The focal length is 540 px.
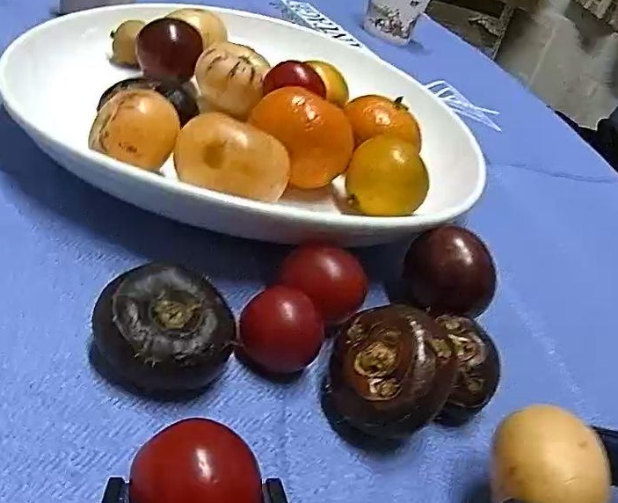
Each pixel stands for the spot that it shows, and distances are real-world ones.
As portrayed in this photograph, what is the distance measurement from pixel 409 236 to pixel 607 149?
3.801ft

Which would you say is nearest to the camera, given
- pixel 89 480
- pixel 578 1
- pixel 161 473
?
pixel 161 473

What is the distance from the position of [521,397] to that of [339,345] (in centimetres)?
9.2

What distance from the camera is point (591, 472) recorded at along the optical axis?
129 millimetres

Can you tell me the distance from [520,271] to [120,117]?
0.696ft

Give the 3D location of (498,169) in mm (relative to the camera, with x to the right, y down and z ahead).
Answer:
(140, -64, 378)

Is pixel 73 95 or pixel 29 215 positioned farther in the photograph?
pixel 73 95

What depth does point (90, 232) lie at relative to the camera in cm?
20.0

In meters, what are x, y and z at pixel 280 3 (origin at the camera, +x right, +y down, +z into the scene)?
(-0.019, -0.280, 0.565)

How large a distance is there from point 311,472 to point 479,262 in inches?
4.21

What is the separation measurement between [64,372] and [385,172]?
0.153 m

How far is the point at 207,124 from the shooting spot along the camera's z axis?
7.70 inches

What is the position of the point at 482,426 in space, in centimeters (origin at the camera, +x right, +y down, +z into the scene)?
(6.7, 6.1, 18.7)

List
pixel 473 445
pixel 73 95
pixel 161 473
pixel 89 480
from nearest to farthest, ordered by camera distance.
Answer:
pixel 161 473, pixel 89 480, pixel 473 445, pixel 73 95

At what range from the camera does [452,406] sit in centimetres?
17.7

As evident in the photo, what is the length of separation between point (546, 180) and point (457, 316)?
0.255 m

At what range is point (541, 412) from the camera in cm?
14.6

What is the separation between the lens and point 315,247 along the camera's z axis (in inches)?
7.51

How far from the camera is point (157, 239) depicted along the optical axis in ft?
0.681

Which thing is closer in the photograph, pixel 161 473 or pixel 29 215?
pixel 161 473

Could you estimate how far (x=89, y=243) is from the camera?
0.195m

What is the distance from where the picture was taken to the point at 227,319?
163 mm

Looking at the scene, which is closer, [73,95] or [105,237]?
[105,237]
